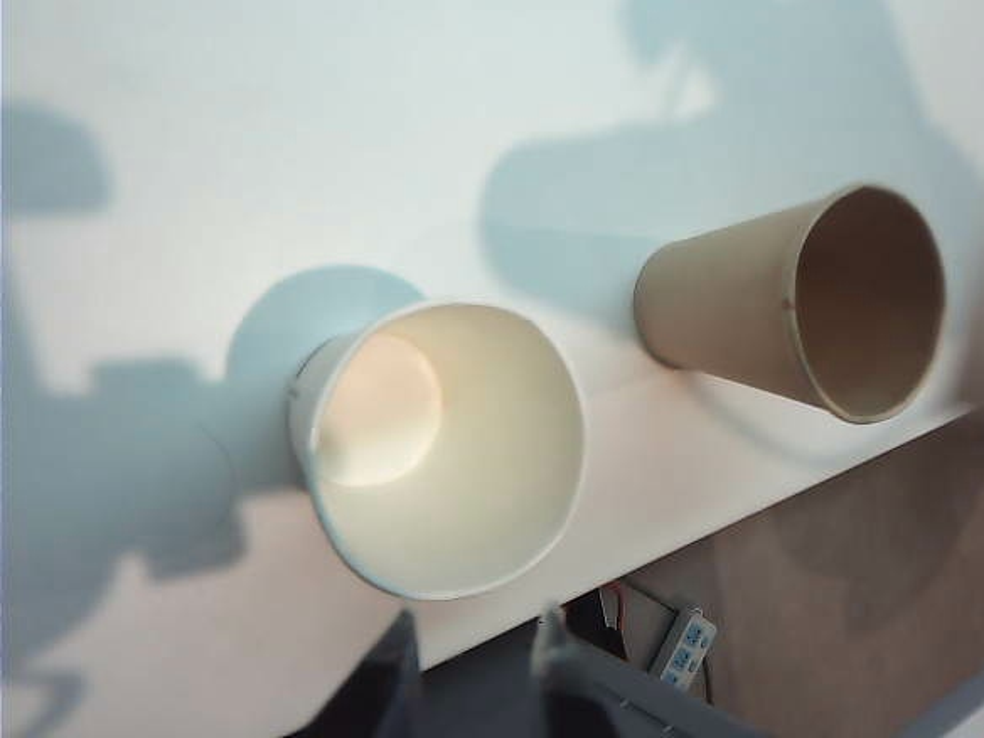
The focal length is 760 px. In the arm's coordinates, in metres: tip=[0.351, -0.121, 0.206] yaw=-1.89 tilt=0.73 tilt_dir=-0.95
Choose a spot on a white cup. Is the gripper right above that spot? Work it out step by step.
White cup: pixel (435, 418)
Where the gripper would land: (324, 516)
Error right in the picture ≈ 0.055 m
Error up in the picture ≈ 0.018 m
Picture right, in the arm's axes = (cos(yaw), sin(yaw)) = (cos(-1.89), sin(-1.89)) = (-0.314, -0.949)
Picture up, in the arm's axes = (-sin(yaw), cos(yaw)) = (0.949, -0.314)
Move = error right × picture right + error up × picture up = 0.055 × (-0.314, -0.949) + 0.018 × (0.949, -0.314) = (0.000, -0.058) m
Target = tip + move = (0.351, -0.121) + (0.000, -0.058) = (0.351, -0.179) m
Length of the move = √(0.000² + (-0.058)²) = 0.058 m
Lined up (within 0.02 m)? 0.058 ≥ 0.02, so no
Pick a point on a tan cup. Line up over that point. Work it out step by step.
Tan cup: pixel (811, 304)
Where the gripper would land: (324, 516)
Error right in the picture ≈ 0.192 m
Error up in the picture ≈ 0.066 m
Picture right, in the arm's axes = (cos(yaw), sin(yaw)) = (cos(-1.89), sin(-1.89)) = (-0.314, -0.949)
Picture up, in the arm's axes = (-sin(yaw), cos(yaw)) = (0.949, -0.314)
Move = error right × picture right + error up × picture up = 0.192 × (-0.314, -0.949) + 0.066 × (0.949, -0.314) = (0.002, -0.203) m
Target = tip + move = (0.351, -0.121) + (0.002, -0.203) = (0.353, -0.324) m
Length of the move = √(0.002² + (-0.203)²) = 0.203 m
Lined up to begin with (within 0.02 m)? 0.203 ≥ 0.02, so no
